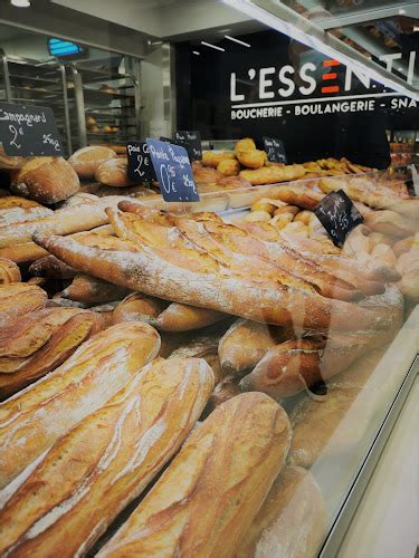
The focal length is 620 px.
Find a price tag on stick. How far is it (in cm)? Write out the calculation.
Location: (173, 171)
Edges: (156, 140), (188, 201)
Size in pixels = sqrt((188 - 156)^2 + (201 - 140)^2) = 69 px
True size ≈ 12.6 cm
Distance = focal length * true size / size in pixels = 620 * 12.6 / 69 = 113.2 cm
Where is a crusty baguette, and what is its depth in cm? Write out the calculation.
Location: (209, 285)
Edges: (35, 238), (377, 325)
Size in pixels = sqrt((377 - 35)^2 + (325 - 238)^2) = 353 px
True size ≈ 46.6 cm
Distance = focal length * true size / size in pixels = 620 * 46.6 / 353 = 81.8 cm
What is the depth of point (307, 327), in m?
0.802
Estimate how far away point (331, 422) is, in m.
0.782
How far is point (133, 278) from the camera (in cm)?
82.7
